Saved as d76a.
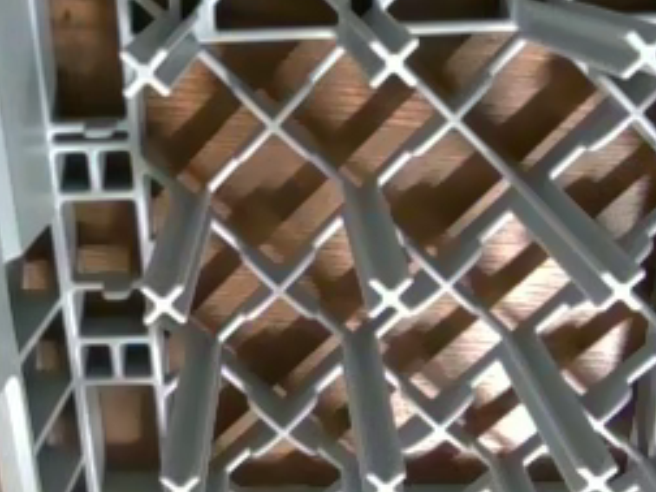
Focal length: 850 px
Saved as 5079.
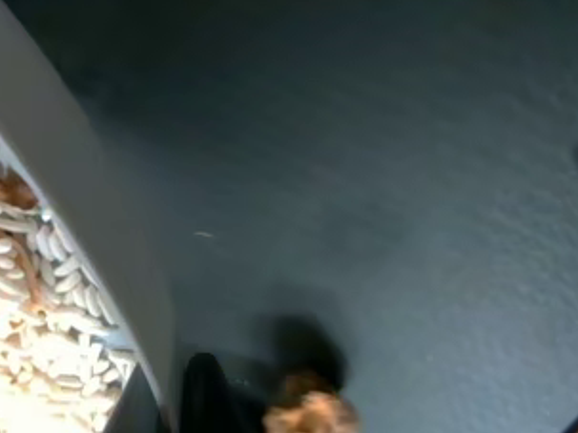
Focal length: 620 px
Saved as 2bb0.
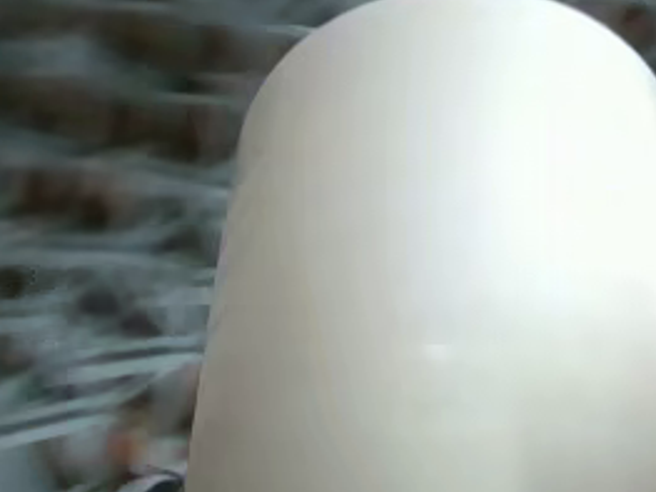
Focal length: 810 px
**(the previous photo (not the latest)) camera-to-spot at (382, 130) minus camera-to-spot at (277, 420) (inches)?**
approx. -2.0 in

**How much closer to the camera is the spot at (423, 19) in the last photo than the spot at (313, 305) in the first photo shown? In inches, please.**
7.0 in

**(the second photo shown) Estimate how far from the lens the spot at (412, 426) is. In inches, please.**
approx. 10.7 in

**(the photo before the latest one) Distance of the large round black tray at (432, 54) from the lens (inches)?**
approx. 7.1 in

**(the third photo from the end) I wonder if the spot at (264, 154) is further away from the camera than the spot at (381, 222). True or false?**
true

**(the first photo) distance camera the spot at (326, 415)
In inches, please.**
approx. 12.4 in

